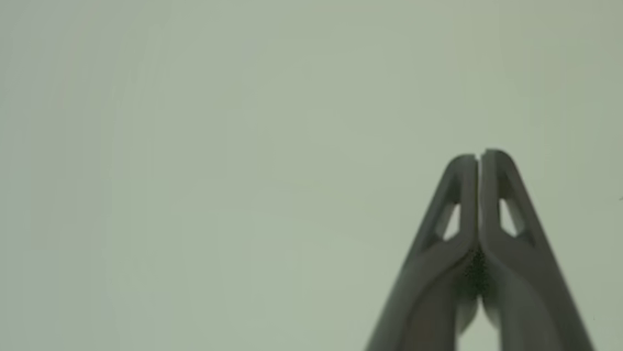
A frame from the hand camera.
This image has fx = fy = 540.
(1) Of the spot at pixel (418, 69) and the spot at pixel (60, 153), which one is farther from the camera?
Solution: the spot at pixel (60, 153)
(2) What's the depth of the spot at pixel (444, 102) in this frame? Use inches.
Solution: 22.4 inches
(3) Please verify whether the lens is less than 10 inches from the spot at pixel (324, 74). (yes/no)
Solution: no
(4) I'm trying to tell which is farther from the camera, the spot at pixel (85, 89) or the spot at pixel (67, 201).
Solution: the spot at pixel (67, 201)
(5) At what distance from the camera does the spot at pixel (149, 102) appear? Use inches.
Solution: 23.4 inches
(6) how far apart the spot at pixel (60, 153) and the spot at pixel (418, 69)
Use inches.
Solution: 14.9 inches
